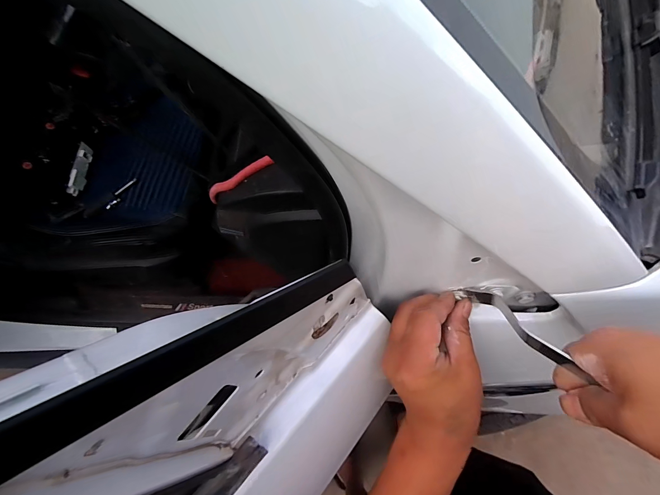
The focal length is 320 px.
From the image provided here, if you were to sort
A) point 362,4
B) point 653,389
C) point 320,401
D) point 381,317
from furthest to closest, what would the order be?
point 381,317 > point 320,401 > point 653,389 > point 362,4

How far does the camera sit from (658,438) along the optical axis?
0.171 m

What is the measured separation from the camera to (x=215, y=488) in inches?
8.44

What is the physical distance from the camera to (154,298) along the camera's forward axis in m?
0.783

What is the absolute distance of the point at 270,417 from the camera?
24.2 centimetres

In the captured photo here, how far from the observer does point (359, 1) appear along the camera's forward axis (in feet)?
0.414

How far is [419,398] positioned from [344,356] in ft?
0.223

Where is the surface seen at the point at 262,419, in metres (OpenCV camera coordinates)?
(-0.050, 0.128, 0.238)

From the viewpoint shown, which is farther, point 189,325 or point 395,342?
point 395,342

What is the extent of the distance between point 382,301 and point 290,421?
0.147 m

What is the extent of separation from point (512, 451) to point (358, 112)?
144.5 centimetres

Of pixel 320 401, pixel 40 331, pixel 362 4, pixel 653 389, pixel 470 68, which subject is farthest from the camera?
pixel 40 331

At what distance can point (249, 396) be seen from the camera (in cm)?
21.3

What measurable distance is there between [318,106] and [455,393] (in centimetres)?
23.3

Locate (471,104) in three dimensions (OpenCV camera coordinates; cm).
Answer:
(6.9, -7.0, 15.6)

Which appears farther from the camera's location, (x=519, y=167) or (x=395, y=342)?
(x=395, y=342)

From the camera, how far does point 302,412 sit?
0.848 ft

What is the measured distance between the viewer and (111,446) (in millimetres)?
138

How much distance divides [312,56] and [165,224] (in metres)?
0.607

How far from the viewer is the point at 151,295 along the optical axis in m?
0.777

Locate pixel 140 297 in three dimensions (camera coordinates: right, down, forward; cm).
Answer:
(-45.7, 12.2, 77.2)

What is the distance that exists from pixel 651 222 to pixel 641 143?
0.075 metres

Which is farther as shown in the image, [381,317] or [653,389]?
[381,317]
